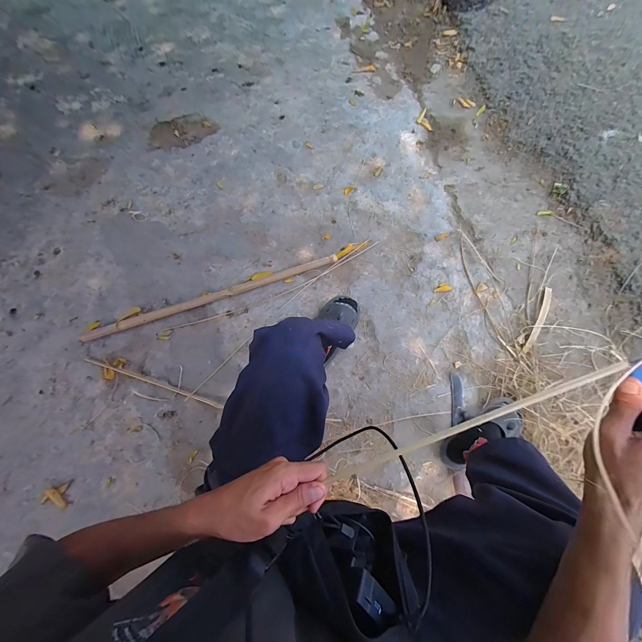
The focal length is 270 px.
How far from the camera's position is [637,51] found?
1.210 metres

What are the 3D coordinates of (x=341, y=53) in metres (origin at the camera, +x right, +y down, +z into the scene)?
(0.103, -1.320, 1.352)

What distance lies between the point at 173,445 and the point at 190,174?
1042 millimetres

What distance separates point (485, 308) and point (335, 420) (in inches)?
26.67

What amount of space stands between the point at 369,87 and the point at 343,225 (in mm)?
772

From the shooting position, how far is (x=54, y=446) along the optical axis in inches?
35.93

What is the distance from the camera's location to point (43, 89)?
1258mm

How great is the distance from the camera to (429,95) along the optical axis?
128.7cm

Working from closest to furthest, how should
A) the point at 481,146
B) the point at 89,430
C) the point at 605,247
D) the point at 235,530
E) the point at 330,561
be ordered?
the point at 235,530, the point at 330,561, the point at 89,430, the point at 605,247, the point at 481,146

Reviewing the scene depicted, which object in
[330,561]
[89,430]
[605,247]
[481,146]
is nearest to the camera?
[330,561]

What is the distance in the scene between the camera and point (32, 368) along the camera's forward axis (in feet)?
3.250

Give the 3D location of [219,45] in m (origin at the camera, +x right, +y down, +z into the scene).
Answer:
(-0.507, -1.370, 1.363)

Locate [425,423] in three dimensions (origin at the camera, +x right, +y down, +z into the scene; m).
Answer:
(0.338, 0.331, 0.884)

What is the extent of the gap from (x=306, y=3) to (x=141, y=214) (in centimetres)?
148.6

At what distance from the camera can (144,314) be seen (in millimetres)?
993

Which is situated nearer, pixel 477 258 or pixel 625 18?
pixel 477 258

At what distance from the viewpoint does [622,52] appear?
3.977 feet

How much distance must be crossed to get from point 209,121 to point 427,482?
1.659 meters

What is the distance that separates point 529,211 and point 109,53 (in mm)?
2020

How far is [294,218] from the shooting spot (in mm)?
1093

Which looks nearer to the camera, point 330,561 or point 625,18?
point 330,561

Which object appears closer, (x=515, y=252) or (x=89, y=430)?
(x=89, y=430)

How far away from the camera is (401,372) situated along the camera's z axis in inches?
36.84
